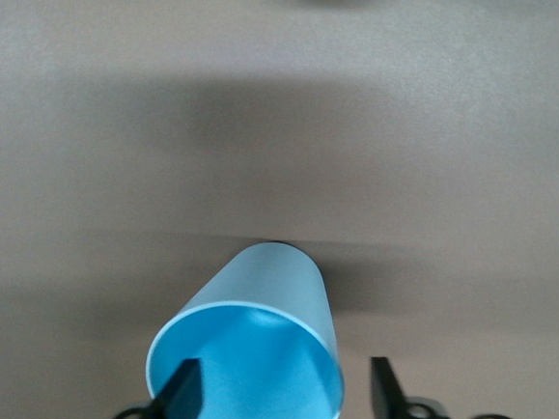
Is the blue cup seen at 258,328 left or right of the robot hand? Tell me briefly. Hmm, left.
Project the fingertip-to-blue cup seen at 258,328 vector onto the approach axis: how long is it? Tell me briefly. That'd be 59 mm.
